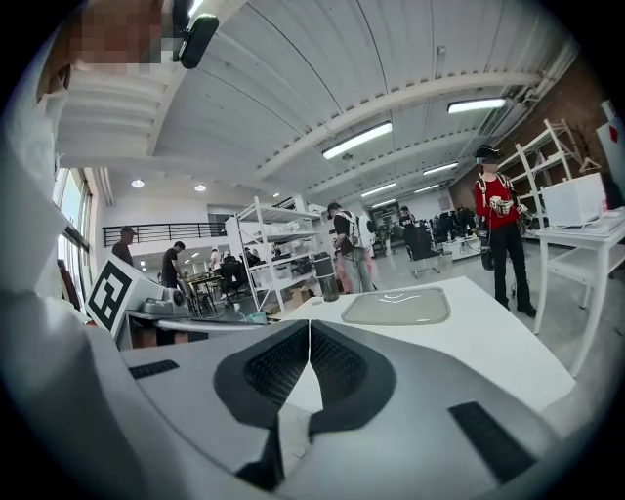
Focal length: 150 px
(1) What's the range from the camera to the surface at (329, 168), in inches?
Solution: 135.5in.
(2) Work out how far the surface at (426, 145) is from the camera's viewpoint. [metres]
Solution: 2.611m.
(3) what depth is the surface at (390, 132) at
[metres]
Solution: 2.286m.
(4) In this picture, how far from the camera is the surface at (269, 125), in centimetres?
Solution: 175.5cm.
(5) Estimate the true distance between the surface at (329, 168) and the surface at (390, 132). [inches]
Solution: 64.1in.
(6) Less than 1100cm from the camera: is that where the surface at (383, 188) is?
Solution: Yes.
